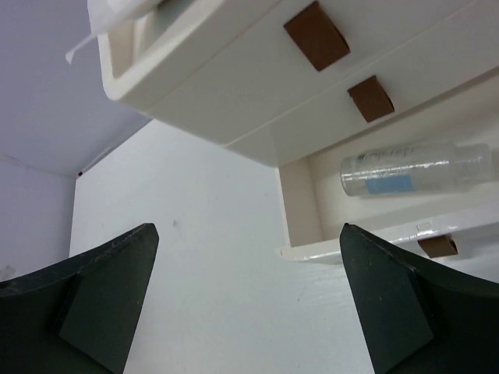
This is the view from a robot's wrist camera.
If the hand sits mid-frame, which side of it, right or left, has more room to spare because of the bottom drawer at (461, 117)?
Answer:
left
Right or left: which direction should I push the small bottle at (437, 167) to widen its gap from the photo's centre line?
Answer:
right
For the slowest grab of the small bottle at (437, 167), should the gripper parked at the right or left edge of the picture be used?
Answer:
left
